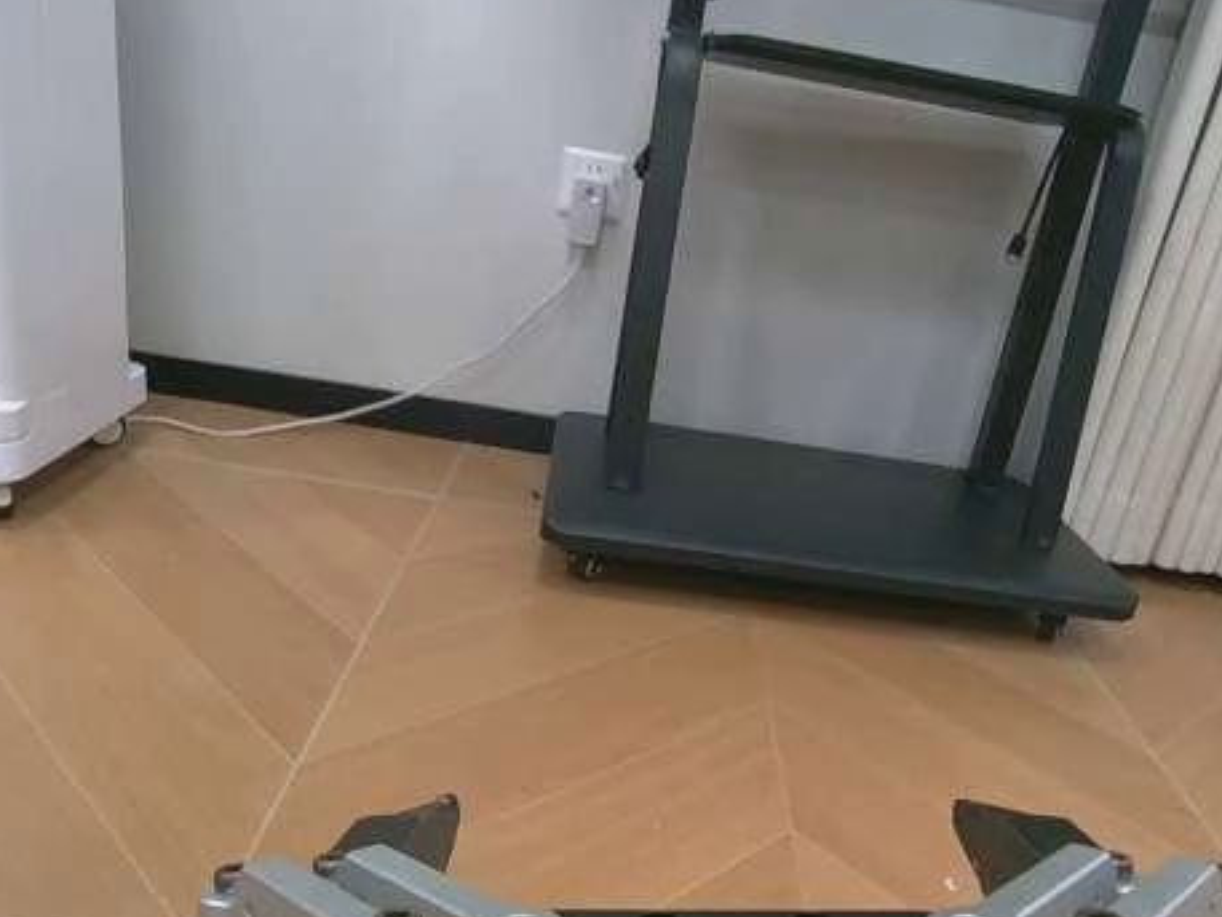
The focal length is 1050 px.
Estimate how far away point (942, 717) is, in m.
1.060
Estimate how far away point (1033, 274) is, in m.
1.368
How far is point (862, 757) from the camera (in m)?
0.968
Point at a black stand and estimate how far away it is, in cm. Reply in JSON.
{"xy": [656, 493], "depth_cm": 125.9}
